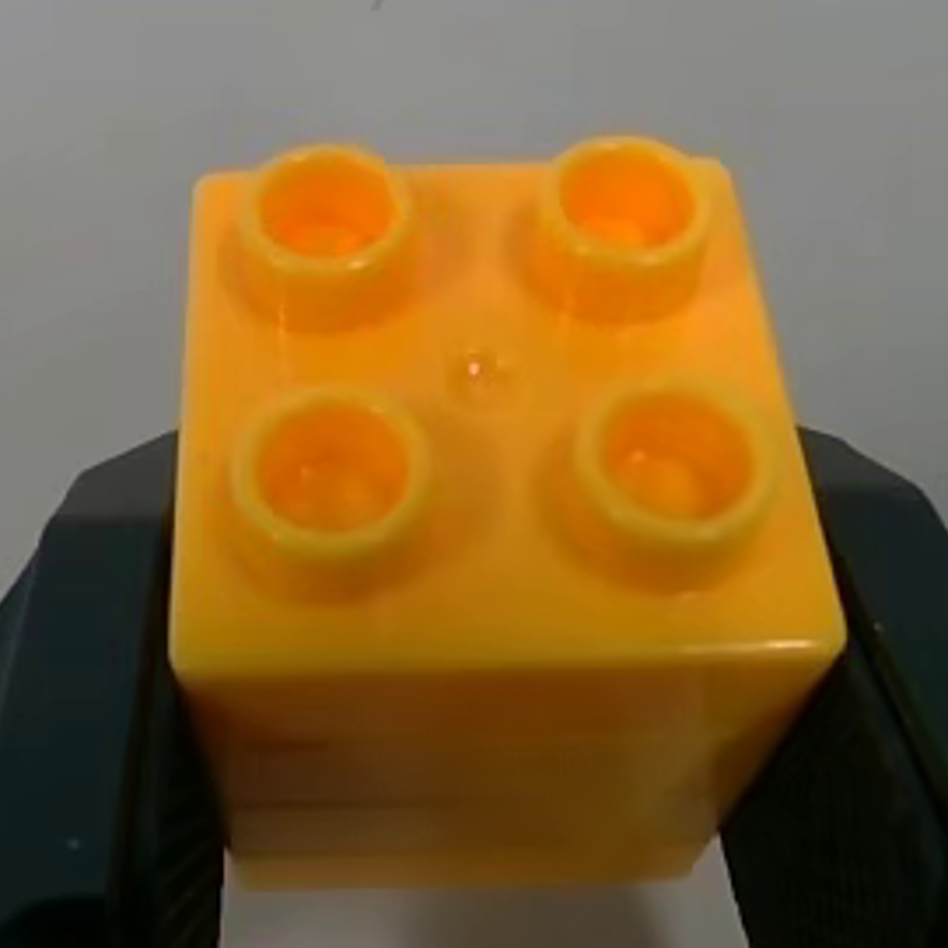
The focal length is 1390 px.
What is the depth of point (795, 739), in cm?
7.2
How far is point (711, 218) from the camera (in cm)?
7.7
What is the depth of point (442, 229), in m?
0.082
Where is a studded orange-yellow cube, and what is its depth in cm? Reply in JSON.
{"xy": [512, 613], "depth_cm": 6.6}
